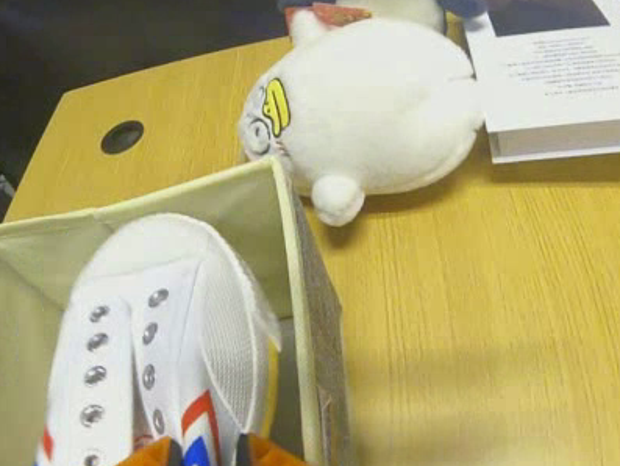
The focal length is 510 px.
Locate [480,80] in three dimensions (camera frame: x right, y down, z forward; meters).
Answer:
(0.139, -0.136, 0.375)

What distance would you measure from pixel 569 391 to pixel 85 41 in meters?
0.753

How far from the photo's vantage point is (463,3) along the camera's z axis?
0.402 m

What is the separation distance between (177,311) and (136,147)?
0.437 meters

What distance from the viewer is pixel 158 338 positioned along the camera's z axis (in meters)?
0.162

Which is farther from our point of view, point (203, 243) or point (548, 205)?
point (548, 205)

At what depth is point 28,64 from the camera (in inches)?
26.70

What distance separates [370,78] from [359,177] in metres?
0.080

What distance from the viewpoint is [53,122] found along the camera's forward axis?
649 millimetres

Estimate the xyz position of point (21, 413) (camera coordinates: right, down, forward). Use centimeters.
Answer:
(-17.0, 12.8, 25.7)

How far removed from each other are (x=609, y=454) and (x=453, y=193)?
0.821 feet

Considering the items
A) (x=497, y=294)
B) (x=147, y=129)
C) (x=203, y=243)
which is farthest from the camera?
(x=147, y=129)

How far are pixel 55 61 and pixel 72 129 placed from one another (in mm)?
169

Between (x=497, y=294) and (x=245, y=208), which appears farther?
(x=497, y=294)

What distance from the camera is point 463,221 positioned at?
380mm

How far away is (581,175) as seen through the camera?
1.232ft

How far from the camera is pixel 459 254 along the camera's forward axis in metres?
0.365

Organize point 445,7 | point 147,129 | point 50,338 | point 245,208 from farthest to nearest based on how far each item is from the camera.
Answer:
point 147,129
point 445,7
point 50,338
point 245,208

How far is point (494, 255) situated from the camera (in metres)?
0.355

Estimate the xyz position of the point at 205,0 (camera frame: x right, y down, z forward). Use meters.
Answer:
(-0.125, -0.356, 0.609)

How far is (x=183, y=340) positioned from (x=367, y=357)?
20.1 cm

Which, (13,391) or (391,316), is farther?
(391,316)

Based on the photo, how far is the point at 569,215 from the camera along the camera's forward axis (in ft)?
1.177
